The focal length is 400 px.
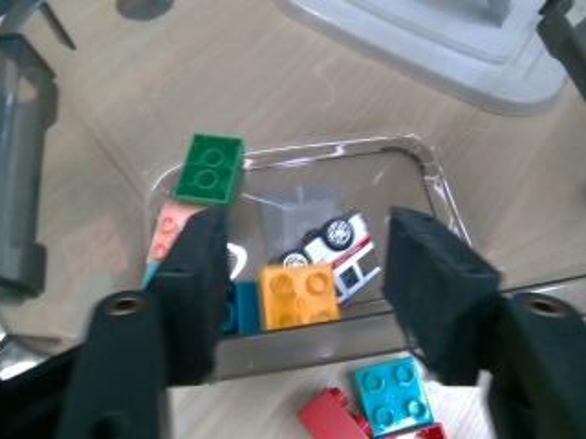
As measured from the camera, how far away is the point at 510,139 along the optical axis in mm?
288

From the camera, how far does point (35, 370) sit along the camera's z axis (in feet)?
0.207

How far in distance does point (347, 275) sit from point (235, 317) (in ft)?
0.196

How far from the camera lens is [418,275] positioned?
0.283 feet

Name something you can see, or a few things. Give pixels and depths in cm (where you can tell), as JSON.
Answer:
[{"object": "green brick", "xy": [209, 167], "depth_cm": 24.3}, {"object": "small white toy car", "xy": [339, 247], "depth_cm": 20.3}, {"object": "box", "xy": [96, 110]}, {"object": "salmon brick", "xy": [171, 227]}, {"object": "orange brick", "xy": [297, 295], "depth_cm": 18.8}]

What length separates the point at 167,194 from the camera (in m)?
0.257

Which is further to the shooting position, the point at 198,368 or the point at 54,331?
the point at 54,331

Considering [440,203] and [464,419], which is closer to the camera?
[464,419]

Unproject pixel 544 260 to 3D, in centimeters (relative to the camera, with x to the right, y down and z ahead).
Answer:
(15.5, 2.6, 25.2)

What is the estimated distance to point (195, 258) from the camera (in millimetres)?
80

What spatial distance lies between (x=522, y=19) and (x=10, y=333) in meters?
0.388

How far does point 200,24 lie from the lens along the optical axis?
0.325 metres

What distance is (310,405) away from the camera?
18.6 cm

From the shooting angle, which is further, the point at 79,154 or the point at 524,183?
the point at 524,183

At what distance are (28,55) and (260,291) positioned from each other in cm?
13.7

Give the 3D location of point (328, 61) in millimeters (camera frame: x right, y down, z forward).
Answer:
(27, -124, 312)

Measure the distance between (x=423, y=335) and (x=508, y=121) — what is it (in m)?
0.264

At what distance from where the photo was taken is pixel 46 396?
0.206ft
